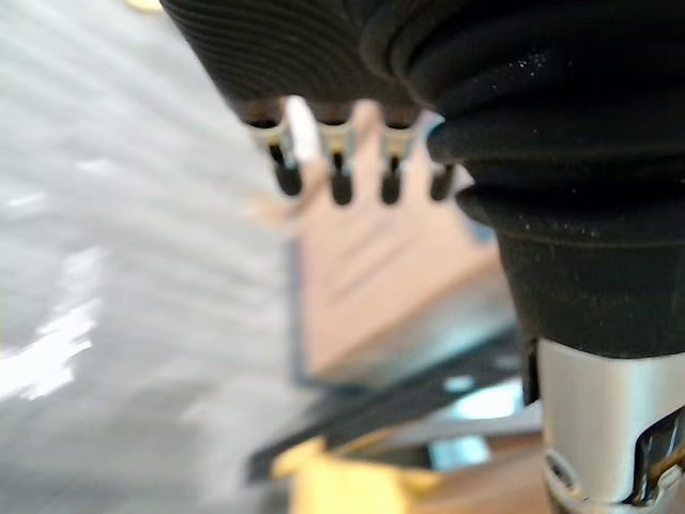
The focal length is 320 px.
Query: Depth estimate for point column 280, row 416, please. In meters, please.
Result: roughly 0.629 meters
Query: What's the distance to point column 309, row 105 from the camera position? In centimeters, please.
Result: roughly 9.3 centimeters
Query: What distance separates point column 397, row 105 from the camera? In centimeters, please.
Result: roughly 9.3 centimeters
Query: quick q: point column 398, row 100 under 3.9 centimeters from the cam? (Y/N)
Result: N
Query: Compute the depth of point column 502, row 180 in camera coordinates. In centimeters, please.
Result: roughly 6.5 centimeters
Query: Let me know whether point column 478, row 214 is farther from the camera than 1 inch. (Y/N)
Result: Y
